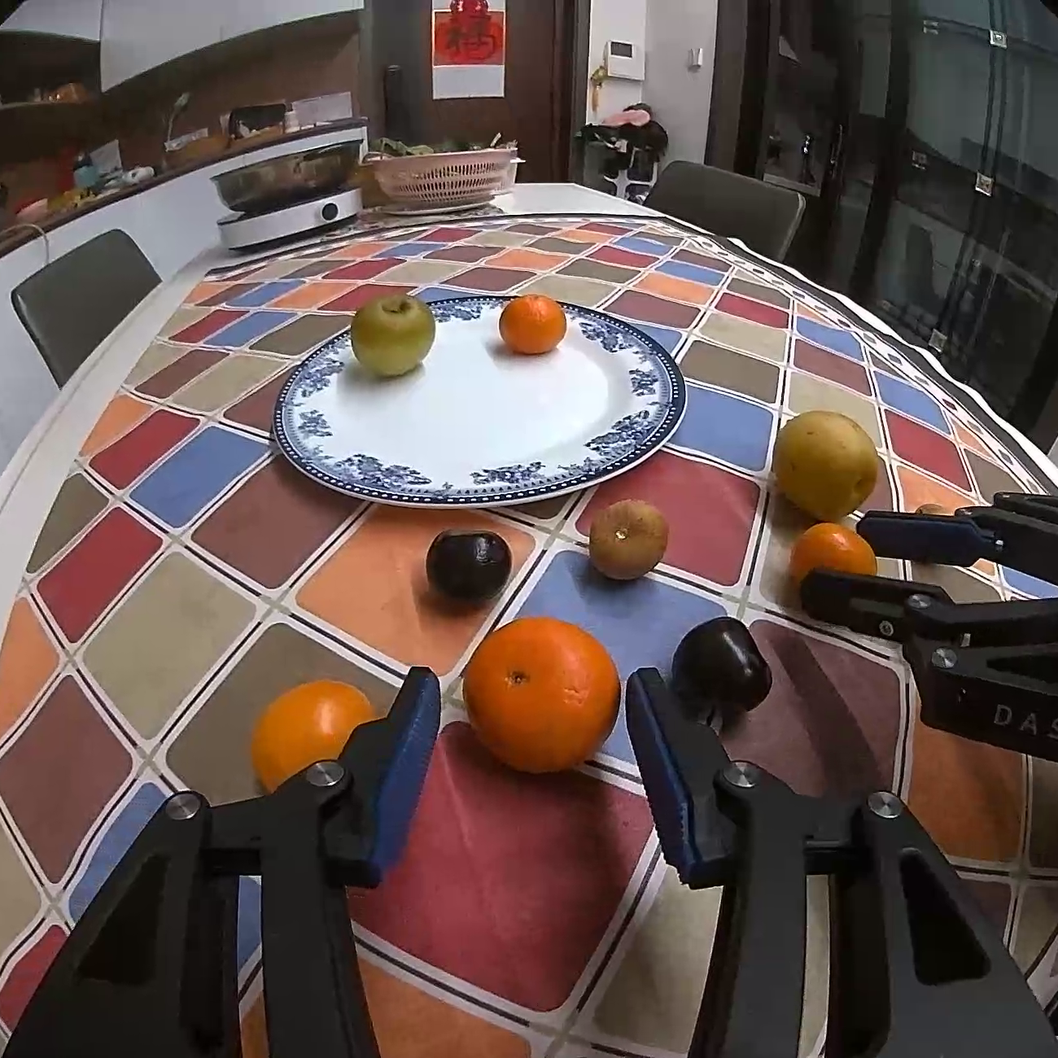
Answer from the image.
To pick up the small orange at (539, 688), how wide is it across, in cm?
approx. 4.0 centimeters

how far is the small orange at (539, 688) from the green apple at (391, 328) in real life
I need it in cm.
approx. 20.6 centimeters

Camera-to-green apple at (391, 328) range, in cm?
approx. 23.5 centimeters

